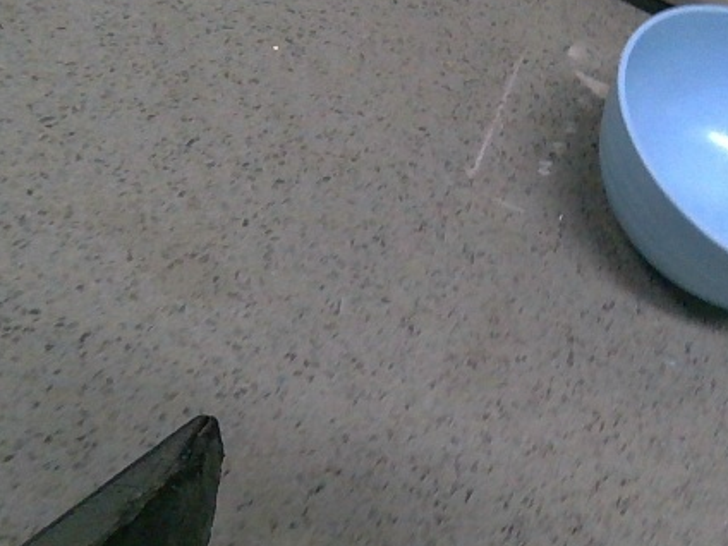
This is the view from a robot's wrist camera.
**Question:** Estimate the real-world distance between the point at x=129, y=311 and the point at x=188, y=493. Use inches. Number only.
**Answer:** 6

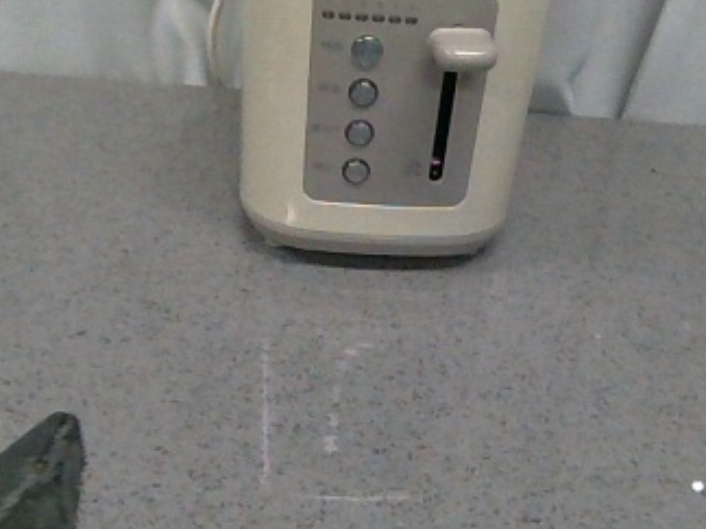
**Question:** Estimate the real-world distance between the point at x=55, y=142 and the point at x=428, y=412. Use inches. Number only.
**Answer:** 14

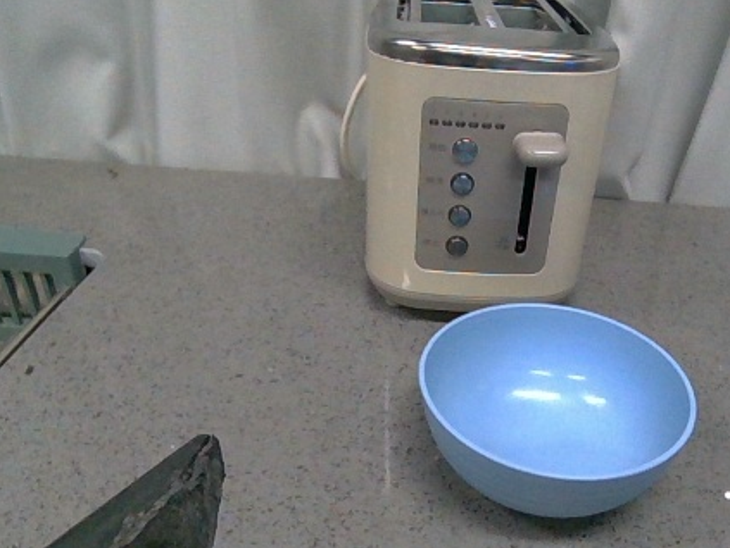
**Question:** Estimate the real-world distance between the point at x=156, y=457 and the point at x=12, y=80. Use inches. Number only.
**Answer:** 20

